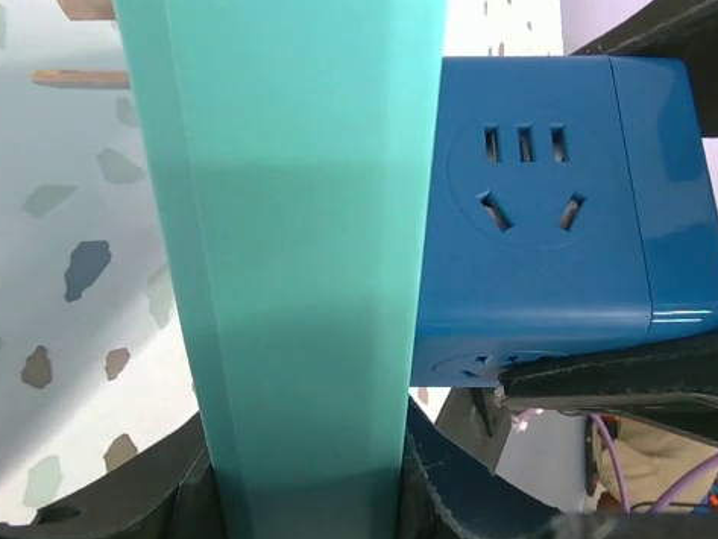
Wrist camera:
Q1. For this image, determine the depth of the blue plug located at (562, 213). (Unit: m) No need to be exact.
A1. Depth: 0.11 meters.

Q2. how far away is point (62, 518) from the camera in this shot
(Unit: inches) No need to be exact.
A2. The camera is 3 inches from point (62, 518).

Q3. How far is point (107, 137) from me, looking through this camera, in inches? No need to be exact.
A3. It's roughly 7 inches from the lens.

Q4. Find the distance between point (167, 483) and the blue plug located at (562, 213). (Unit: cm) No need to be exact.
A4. Around 8 centimeters.

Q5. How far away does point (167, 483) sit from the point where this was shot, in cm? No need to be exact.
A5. Maybe 8 centimeters.

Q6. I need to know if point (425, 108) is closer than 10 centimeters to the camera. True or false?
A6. True

